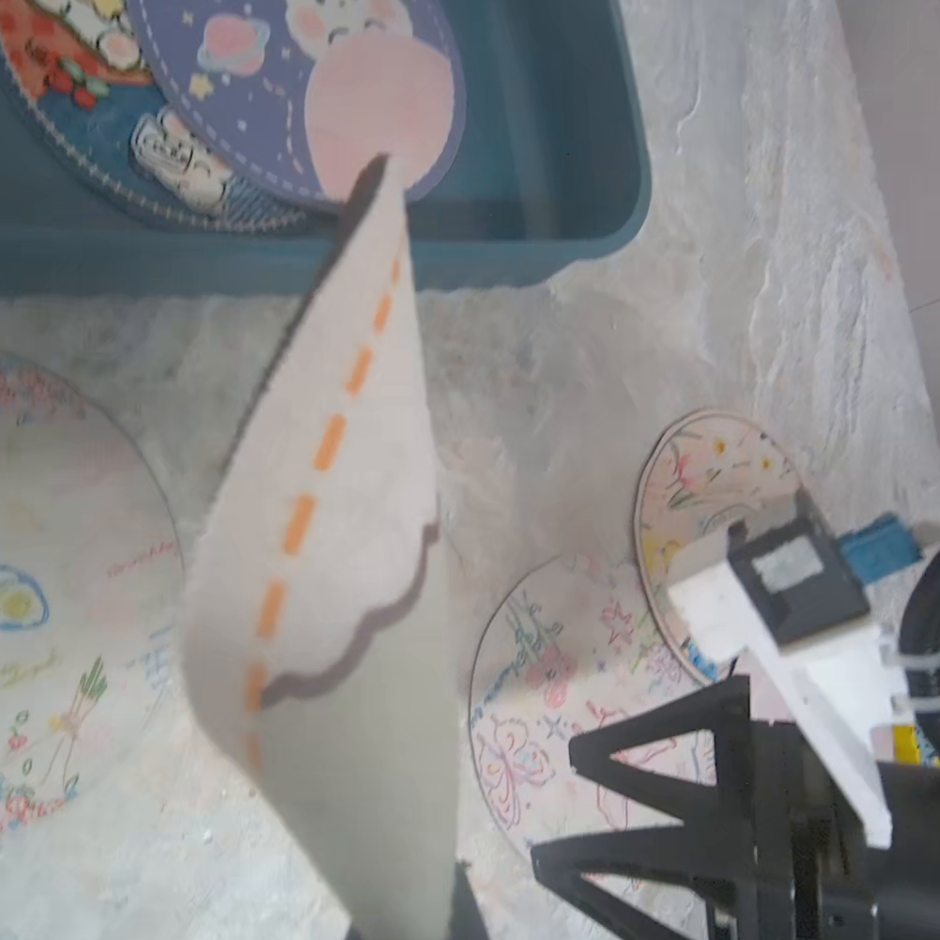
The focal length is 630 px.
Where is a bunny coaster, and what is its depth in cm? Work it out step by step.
Position in the image: (295, 38)
Edges: (154, 69), (461, 69)
Apparent size = 461 - 154 = 307 px
Real size ≈ 15.9 cm
Depth = focal length × real size / apparent size = 630 × 15.9 / 307 = 32.6 cm
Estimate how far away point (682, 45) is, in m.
0.445
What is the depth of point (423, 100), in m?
0.332
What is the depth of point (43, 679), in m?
0.246
